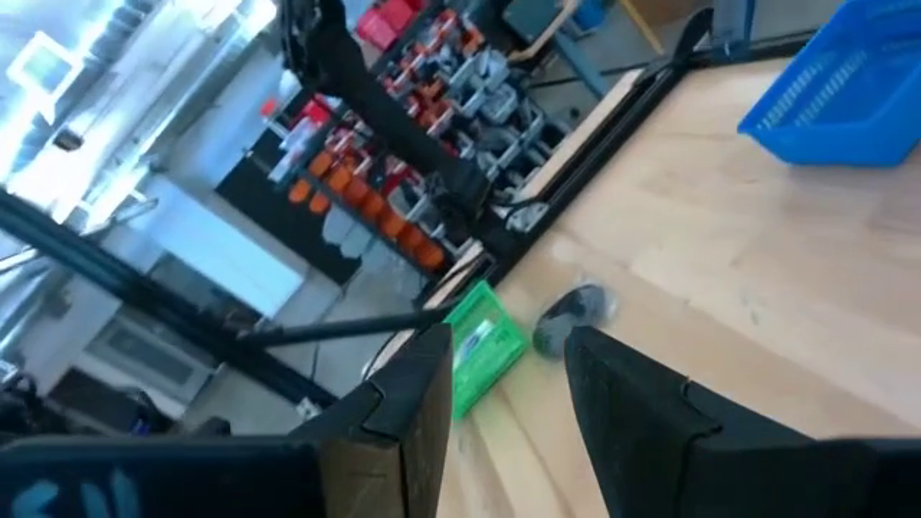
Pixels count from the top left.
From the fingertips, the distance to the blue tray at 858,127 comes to 14 in.
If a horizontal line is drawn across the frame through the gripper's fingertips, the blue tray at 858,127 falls above it.
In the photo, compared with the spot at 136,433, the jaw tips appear higher.
